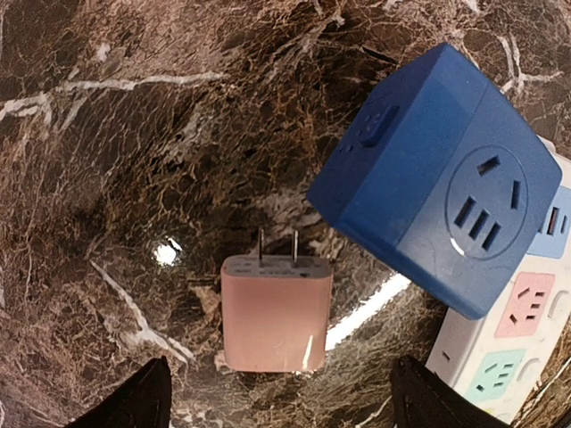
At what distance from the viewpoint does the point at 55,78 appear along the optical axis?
0.113 meters

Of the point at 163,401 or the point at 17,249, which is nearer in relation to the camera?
the point at 163,401

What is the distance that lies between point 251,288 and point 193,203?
45mm

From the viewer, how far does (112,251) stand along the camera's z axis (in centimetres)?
12.9

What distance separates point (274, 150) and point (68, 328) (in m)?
0.149

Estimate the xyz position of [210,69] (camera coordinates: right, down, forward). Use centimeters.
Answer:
(-2.8, -6.1, 11.6)

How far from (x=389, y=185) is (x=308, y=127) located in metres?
0.063

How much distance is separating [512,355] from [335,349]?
96 millimetres

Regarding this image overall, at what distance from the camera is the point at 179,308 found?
13.5 cm

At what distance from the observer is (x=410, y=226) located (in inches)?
2.70

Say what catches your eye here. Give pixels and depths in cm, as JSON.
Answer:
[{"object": "blue cube adapter", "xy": [438, 178], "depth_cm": 6.7}, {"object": "pink two-prong plug", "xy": [276, 311], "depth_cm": 10.7}]

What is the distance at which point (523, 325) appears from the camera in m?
0.110

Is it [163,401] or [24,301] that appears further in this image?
[24,301]

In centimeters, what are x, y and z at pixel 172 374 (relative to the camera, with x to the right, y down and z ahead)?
(-5.6, 8.5, 14.3)

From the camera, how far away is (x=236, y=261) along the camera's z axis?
0.397 ft

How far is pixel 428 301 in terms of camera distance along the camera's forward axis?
138mm

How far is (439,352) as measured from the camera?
5.21 inches

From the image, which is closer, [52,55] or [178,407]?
[52,55]
